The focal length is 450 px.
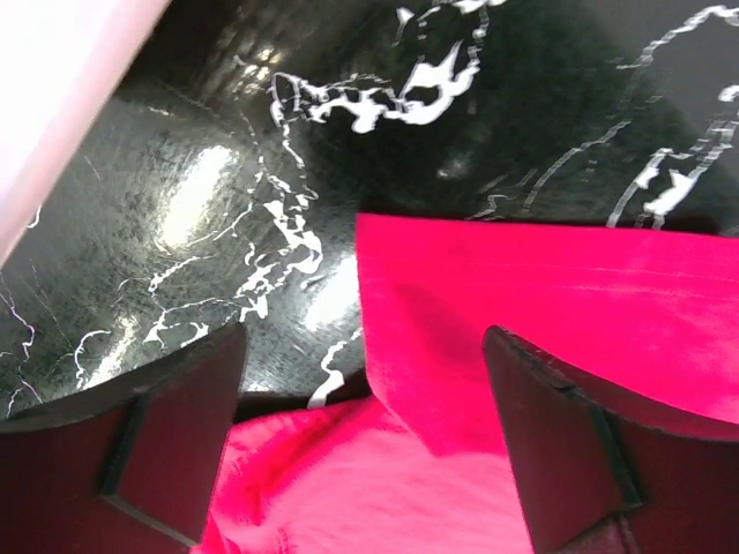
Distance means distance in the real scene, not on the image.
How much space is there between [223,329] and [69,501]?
75mm

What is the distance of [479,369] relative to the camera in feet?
0.557

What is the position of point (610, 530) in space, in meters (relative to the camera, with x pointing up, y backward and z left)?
(-0.043, -0.077, -0.041)

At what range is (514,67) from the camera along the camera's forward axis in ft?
0.453

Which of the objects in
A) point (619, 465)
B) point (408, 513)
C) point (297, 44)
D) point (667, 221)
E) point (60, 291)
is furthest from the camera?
point (408, 513)

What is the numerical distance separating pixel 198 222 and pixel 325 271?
50 millimetres

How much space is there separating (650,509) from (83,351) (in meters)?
0.212

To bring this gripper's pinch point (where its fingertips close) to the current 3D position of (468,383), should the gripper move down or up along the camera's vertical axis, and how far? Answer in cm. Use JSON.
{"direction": "down", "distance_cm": 1.9}

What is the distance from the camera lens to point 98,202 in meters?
0.163

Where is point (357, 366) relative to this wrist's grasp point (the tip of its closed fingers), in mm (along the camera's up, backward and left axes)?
(-18, -46, 4)

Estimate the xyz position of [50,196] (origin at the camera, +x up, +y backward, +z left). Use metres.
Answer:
(0.031, -0.163, 0.117)

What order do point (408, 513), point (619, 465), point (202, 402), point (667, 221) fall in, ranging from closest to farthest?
point (619, 465)
point (202, 402)
point (667, 221)
point (408, 513)

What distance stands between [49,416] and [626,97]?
17.0 centimetres

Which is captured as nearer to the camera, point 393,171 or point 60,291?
point 393,171

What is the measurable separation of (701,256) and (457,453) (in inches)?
4.42

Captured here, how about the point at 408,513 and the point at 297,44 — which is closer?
the point at 297,44

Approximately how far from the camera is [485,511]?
23.6 cm

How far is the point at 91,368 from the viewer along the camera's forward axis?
0.658 feet

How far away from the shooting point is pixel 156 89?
0.144 meters

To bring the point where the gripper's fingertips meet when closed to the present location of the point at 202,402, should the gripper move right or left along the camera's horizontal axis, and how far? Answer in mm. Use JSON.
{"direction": "left", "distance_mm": 41}

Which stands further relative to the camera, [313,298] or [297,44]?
[313,298]

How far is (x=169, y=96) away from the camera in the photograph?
0.476 feet

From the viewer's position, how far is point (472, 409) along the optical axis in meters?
0.168

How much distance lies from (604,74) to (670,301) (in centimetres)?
8.7

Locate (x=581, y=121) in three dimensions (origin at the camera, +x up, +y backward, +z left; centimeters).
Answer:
(5.2, -14.5, -6.8)

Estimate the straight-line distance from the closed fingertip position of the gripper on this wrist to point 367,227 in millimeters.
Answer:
41

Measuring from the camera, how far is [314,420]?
0.667ft
